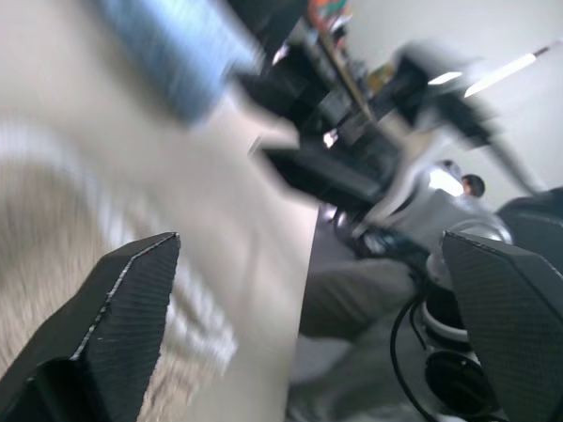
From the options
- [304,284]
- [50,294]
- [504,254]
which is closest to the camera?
[504,254]

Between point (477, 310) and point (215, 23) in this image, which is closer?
point (477, 310)

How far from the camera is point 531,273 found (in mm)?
71

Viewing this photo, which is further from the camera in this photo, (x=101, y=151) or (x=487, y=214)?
(x=487, y=214)

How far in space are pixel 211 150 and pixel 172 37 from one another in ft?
0.309

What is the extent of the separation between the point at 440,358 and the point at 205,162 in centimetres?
27.5

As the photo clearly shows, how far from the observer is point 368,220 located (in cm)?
22.3

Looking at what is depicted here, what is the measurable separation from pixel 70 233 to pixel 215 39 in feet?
0.727

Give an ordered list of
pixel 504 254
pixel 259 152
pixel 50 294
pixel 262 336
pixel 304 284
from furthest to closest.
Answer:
pixel 304 284
pixel 262 336
pixel 259 152
pixel 50 294
pixel 504 254

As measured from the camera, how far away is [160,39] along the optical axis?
0.913ft

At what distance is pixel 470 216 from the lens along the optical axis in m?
0.276

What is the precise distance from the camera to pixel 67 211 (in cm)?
16.7

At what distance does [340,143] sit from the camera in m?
0.222

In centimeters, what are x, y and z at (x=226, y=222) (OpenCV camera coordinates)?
(-4.3, 0.9, 29.4)

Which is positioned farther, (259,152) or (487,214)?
(487,214)

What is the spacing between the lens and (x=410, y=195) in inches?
10.34

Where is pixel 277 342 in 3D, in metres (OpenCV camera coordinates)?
(-0.003, 0.100, 0.280)

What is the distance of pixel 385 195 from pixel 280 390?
0.500 ft

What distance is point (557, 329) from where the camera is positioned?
0.062m

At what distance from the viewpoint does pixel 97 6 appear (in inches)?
10.71

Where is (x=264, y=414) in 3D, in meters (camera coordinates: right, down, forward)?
(-0.011, 0.127, 0.228)

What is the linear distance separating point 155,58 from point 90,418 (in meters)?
0.282

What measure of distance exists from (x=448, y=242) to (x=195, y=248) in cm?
17.4
